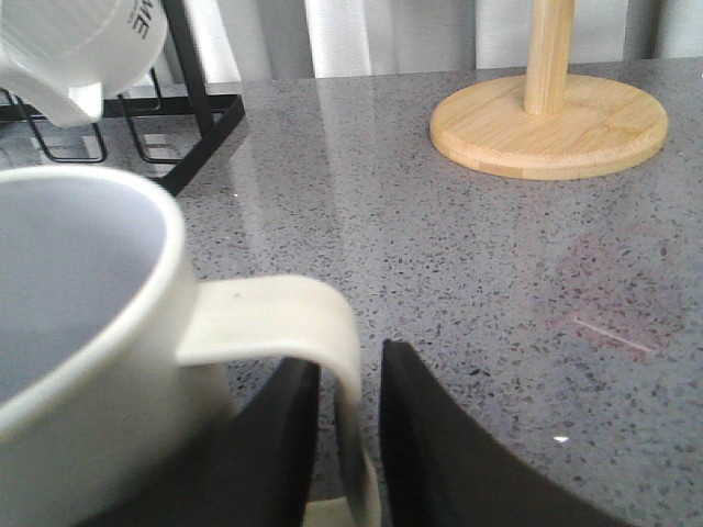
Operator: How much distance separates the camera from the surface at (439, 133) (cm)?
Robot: 32.5 cm
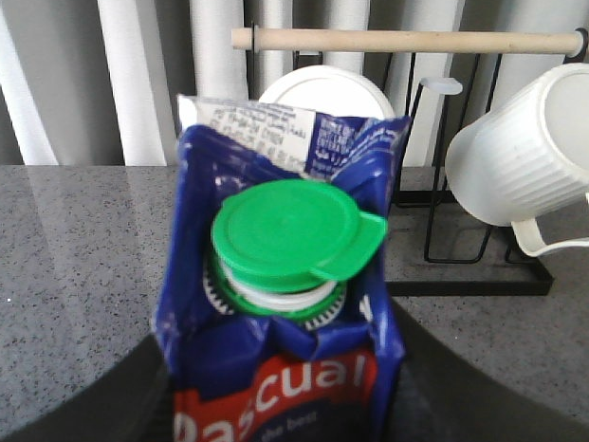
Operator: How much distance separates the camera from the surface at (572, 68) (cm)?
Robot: 26.5 cm
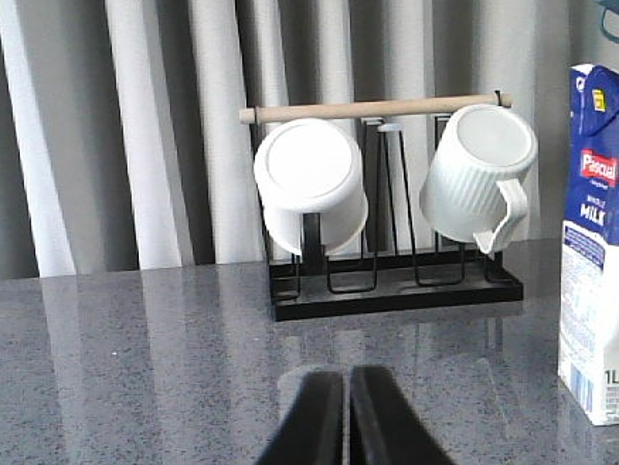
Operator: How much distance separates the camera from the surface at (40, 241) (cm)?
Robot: 77.9 cm
